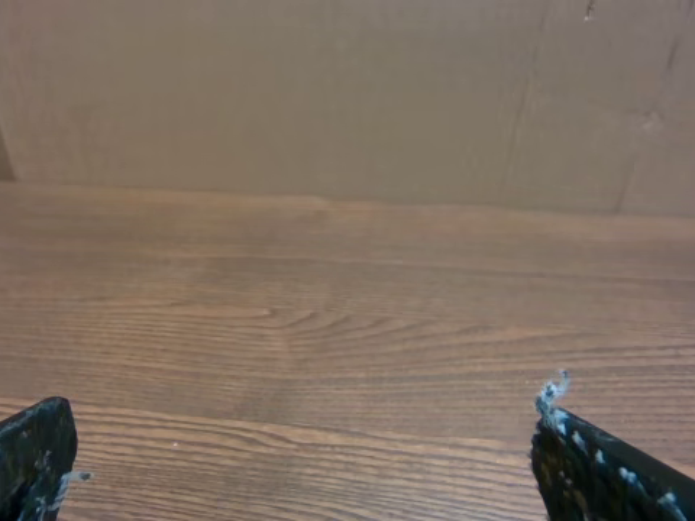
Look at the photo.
[request] Which is farther from the spot the photo was taken from, the spot at <77, 71> or the spot at <294, 459>?
[reply] The spot at <77, 71>
[request] Which has the larger depth value, the spot at <188, 26> or the spot at <213, 394>?
[reply] The spot at <188, 26>
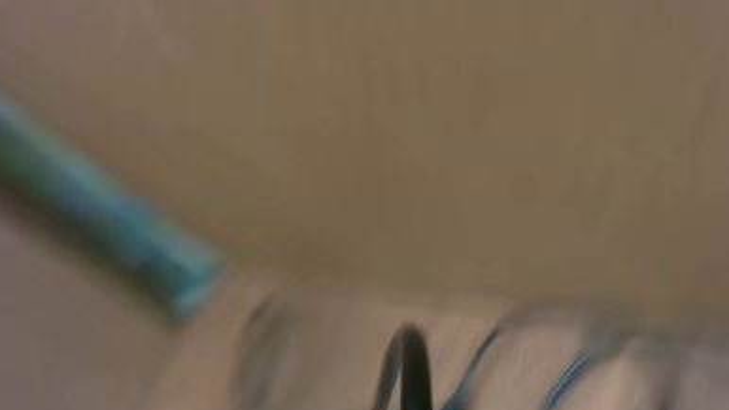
[request] Which is farther from the spot the photo was taken from, the spot at <524, 254> or the spot at <53, 276>?
[reply] The spot at <53, 276>
[request] Which has the larger depth value, the spot at <344, 286> or the spot at <110, 97>?
[reply] The spot at <344, 286>
